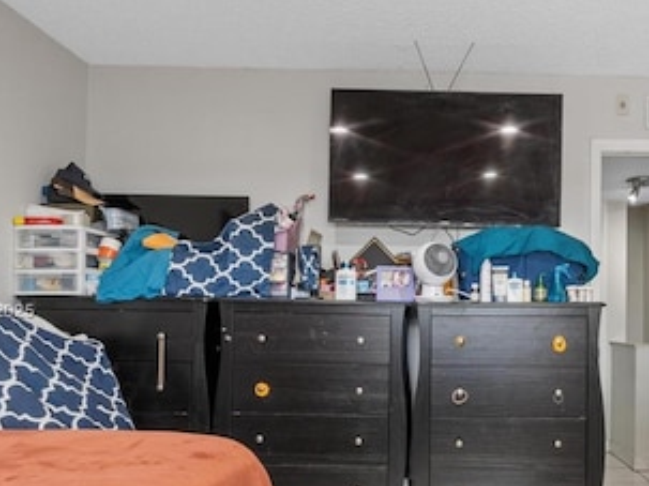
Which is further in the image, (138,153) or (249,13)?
(138,153)

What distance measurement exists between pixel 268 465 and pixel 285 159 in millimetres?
1634

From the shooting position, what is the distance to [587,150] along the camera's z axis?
2.88 metres

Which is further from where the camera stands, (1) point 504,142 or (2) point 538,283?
(1) point 504,142

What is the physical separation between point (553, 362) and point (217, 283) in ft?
5.08

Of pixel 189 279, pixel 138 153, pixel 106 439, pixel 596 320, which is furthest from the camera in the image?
pixel 138 153

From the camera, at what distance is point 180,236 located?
316cm

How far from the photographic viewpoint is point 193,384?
255cm

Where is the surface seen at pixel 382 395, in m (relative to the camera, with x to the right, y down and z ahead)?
(0.27, 0.67, 2.32)

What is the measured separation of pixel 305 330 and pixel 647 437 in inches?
106

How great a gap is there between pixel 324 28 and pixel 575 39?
3.98 feet

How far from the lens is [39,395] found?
201 centimetres

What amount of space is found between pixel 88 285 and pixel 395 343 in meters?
1.48

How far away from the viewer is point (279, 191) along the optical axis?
125 inches

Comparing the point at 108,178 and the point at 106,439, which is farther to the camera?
the point at 108,178

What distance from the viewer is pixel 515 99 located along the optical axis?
111 inches

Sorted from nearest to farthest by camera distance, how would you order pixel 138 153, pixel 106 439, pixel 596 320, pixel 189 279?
pixel 106 439
pixel 596 320
pixel 189 279
pixel 138 153

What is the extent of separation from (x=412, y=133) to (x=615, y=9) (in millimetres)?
1100

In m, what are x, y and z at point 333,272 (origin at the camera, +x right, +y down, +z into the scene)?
(0.07, 0.16, 2.75)

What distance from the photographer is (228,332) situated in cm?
253

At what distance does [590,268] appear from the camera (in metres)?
2.37

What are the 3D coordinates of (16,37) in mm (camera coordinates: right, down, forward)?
(-1337, -904, 3024)

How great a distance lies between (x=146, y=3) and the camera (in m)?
2.81
